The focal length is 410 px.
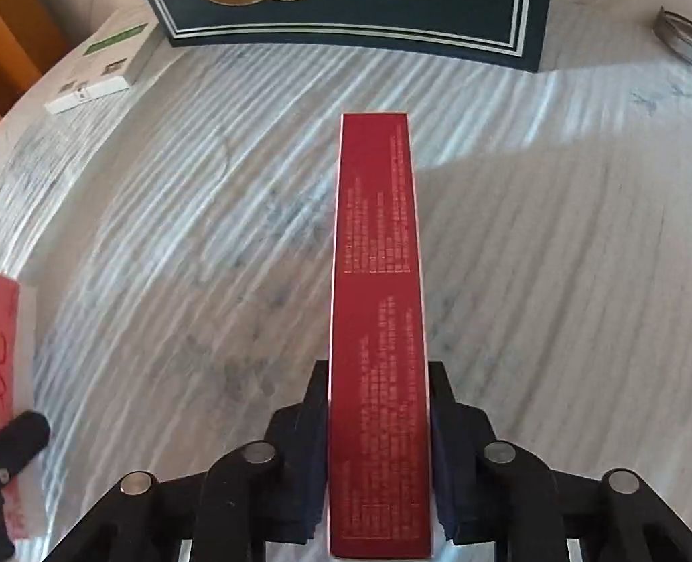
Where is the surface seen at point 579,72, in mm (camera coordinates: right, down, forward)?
(135, -122, 191)

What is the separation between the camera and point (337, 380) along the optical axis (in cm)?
10.5

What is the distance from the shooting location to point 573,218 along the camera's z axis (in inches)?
6.17

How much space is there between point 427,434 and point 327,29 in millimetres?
230

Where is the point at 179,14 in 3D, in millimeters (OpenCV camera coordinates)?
(-127, -192, 239)

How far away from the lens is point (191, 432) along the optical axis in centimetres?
15.0

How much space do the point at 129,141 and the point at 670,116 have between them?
0.333 meters

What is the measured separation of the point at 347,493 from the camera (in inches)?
3.59

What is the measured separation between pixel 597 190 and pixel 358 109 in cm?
12.6

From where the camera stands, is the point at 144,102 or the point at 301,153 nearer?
the point at 301,153

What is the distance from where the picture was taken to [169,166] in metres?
0.213

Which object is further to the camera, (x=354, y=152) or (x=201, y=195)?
(x=201, y=195)

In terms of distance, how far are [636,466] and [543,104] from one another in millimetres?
178

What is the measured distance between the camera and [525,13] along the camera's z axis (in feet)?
0.538

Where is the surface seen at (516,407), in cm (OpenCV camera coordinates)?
(5.9, 4.5, 13.2)

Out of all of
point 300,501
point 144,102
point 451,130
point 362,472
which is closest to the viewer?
point 300,501

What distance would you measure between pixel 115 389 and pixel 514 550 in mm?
172

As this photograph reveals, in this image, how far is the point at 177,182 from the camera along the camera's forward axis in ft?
0.677

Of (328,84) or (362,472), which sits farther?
(328,84)

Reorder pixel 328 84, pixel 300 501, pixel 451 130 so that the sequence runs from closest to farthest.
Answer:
pixel 300 501, pixel 451 130, pixel 328 84

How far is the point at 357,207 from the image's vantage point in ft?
0.419

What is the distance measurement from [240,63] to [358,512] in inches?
10.29

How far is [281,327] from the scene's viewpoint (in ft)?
0.531
